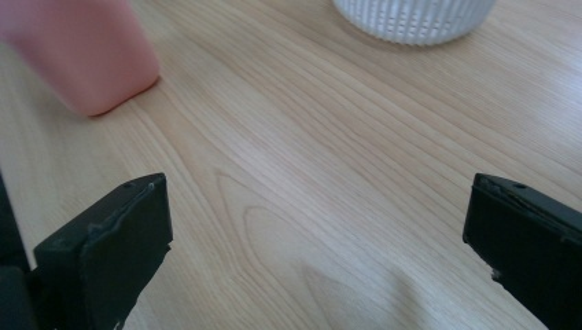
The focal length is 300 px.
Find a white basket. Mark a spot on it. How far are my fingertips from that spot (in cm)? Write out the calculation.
Where the fingertips would meet: at (313, 187), depth ≈ 11.2 cm
White basket: at (411, 17), depth ≈ 19.3 cm
Forward = object depth − fingertip depth = 19.3 − 11.2 = 8.1 cm
Right of the fingertips ≈ 7.0 cm
Down from the fingertips ≈ -10.5 cm
Total distance = √(forward² + right² + down²) = √(8.1² + 7.0² + (-10.5)²) = 15.0 cm
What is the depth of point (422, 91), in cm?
19.0
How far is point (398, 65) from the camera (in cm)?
20.5
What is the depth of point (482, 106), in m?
0.179
